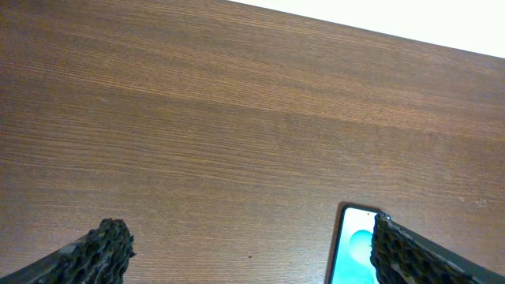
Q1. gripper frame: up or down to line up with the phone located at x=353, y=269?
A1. down

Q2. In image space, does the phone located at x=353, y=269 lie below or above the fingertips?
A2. below

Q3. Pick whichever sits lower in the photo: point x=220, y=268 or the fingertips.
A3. point x=220, y=268

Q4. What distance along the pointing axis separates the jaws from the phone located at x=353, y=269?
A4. about 17.2 cm

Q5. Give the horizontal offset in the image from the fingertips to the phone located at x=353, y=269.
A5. right by 14.1 cm

